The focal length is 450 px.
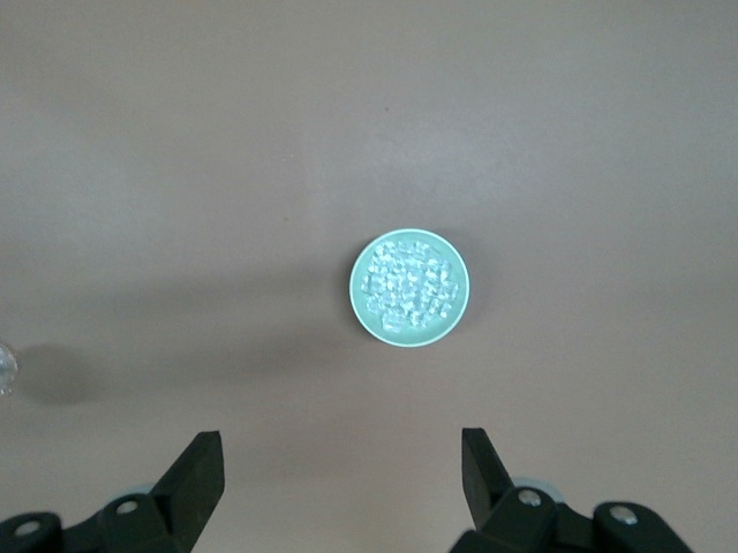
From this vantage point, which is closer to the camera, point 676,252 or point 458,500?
point 676,252

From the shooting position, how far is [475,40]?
516 millimetres

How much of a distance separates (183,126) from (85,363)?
0.326 m

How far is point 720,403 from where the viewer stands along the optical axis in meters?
0.584

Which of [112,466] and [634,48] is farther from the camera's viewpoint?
[112,466]

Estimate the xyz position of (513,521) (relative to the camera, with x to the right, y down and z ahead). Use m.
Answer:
(0.031, 0.054, 0.098)

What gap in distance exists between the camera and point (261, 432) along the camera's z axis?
582 millimetres

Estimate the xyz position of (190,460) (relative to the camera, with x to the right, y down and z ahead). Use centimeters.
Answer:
(-5.2, 5.3, 12.8)

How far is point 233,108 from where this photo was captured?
0.524 meters

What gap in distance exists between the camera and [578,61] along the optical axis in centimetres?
52.0

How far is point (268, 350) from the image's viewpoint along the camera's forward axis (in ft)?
1.857

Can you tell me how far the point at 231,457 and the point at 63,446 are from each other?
220 mm

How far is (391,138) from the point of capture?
53.1 centimetres

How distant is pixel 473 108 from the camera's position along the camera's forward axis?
1.728 ft

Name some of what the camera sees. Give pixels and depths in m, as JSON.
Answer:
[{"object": "pale green bowl", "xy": [409, 287], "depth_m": 0.534}]

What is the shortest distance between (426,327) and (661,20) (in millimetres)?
451

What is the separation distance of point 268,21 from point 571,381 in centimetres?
57.8

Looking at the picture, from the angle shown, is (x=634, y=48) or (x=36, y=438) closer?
(x=634, y=48)
